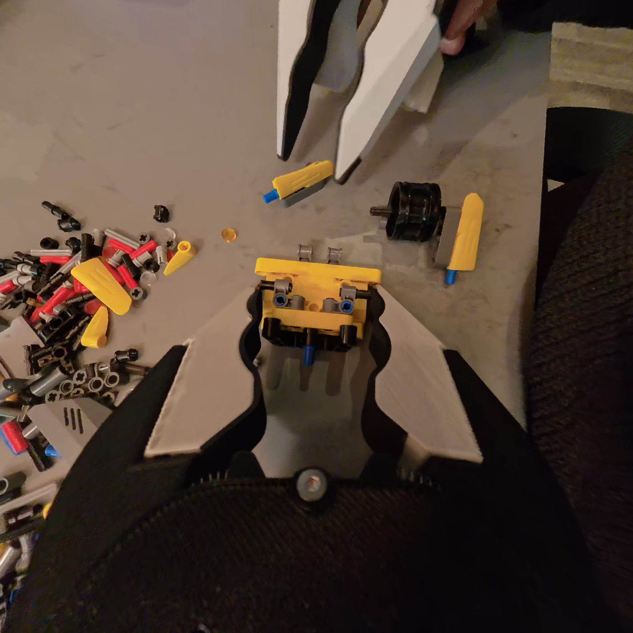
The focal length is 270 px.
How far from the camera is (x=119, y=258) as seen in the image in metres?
0.153

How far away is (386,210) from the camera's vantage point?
5.71 inches

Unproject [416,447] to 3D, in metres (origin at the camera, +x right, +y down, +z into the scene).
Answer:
(0.024, 0.031, 0.063)

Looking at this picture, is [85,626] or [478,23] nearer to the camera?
[85,626]

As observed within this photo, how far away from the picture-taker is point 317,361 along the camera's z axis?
0.145 m

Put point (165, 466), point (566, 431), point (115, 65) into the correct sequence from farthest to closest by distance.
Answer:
point (115, 65) > point (566, 431) > point (165, 466)

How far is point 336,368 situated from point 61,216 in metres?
0.186

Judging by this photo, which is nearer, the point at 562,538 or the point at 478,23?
the point at 562,538

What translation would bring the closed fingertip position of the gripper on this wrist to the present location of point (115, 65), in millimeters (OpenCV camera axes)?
(-143, -164, 36)

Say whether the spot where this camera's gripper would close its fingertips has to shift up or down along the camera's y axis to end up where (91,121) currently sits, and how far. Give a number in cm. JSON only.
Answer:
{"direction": "up", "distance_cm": 11.6}

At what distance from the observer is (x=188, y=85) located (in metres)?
0.185

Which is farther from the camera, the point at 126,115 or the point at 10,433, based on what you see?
the point at 126,115

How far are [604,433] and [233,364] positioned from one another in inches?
6.02

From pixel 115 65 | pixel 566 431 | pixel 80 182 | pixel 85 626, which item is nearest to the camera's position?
pixel 85 626

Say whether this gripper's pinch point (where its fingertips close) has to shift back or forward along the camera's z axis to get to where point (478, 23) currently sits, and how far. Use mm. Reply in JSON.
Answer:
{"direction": "forward", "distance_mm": 43}

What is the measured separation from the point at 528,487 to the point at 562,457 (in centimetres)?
10.1

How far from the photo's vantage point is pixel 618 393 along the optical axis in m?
0.108

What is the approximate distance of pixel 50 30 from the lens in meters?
0.195

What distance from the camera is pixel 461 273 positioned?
156mm

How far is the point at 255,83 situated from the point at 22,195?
0.547 feet

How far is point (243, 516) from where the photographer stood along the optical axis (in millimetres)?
48

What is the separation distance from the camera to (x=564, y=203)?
16.7 cm

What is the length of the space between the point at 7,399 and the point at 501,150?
0.318m

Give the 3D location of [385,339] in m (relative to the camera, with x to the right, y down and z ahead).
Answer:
(0.025, 0.008, 0.098)

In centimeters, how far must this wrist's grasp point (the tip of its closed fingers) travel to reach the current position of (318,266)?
1.5

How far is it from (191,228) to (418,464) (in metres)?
0.167

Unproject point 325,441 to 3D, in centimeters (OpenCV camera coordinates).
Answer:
(0.5, 6.4, 13.6)
